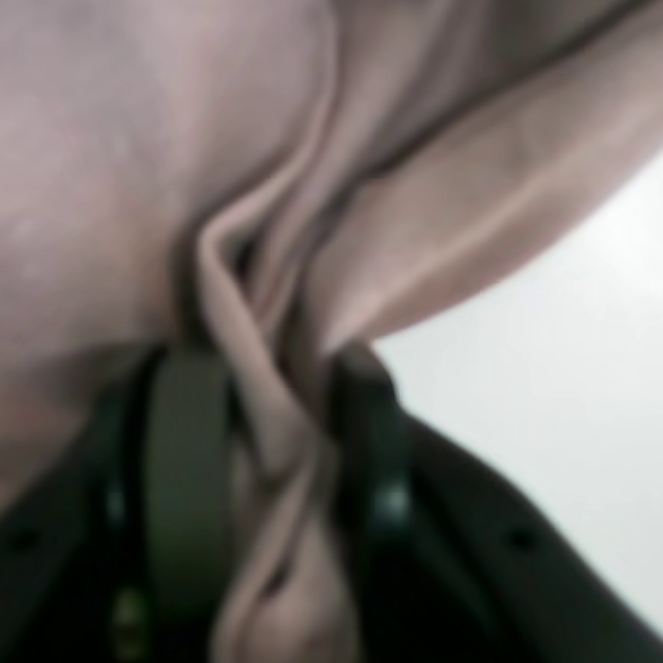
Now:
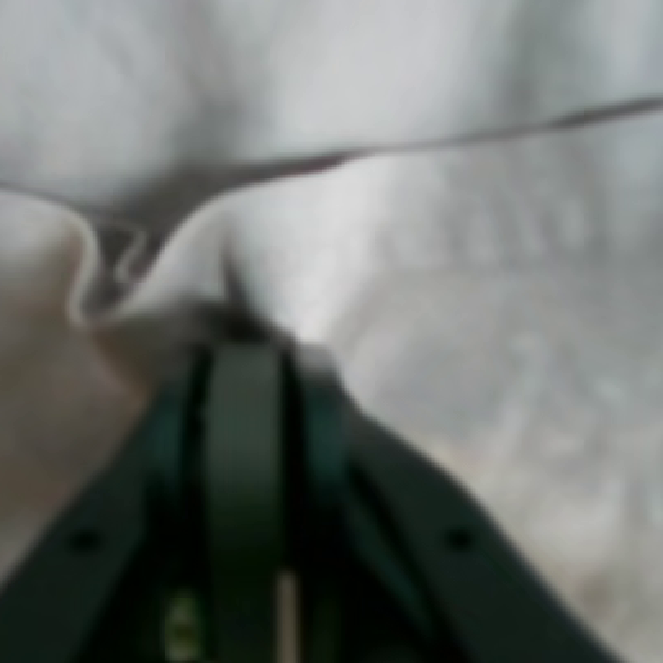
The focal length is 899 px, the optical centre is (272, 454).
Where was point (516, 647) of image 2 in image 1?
on the gripper
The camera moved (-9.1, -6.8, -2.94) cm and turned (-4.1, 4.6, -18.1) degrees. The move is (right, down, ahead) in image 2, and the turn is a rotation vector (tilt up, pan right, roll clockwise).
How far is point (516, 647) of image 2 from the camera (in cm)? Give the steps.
Match in image 1: it moves with the camera, so can't triangulate
Depth by eye: about 7.0 cm
